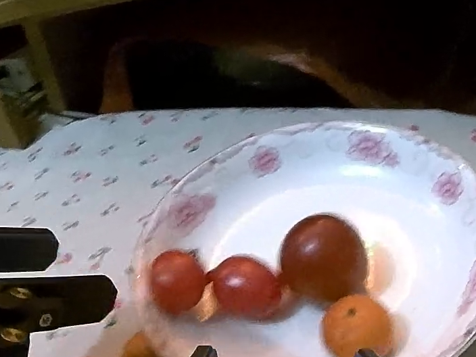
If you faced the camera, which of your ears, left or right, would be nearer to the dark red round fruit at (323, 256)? Left.
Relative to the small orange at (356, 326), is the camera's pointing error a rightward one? No.
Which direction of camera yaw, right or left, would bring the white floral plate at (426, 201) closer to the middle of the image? Right.
